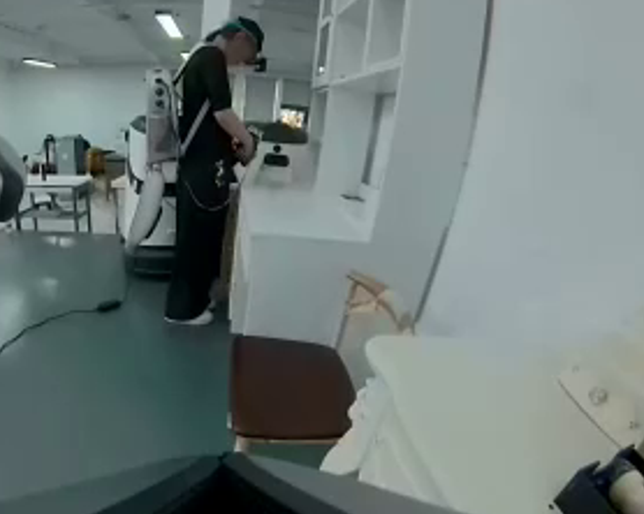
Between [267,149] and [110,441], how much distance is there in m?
1.85

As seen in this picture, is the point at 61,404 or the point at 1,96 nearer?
the point at 61,404

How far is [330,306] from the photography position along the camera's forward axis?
1.14 metres

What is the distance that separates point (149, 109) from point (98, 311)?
115.9 centimetres

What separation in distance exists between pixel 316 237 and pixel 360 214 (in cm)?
43.1

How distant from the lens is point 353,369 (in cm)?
112.2

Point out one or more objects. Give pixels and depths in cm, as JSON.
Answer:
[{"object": "person", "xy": [202, 172], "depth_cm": 149.9}]

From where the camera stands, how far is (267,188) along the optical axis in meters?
1.67

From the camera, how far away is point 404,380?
1.585 ft

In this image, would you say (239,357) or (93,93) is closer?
(239,357)

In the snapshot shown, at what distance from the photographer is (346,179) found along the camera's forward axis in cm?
174.5

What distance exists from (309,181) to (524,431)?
172.6 centimetres

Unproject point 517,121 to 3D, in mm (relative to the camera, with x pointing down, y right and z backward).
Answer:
(-345, 510, -877)

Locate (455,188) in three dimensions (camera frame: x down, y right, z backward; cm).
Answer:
(-21.0, 41.1, -109.9)

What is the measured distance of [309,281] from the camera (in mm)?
1085

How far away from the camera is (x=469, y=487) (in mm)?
327

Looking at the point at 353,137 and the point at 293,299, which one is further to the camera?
the point at 353,137

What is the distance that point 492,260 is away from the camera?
954 millimetres
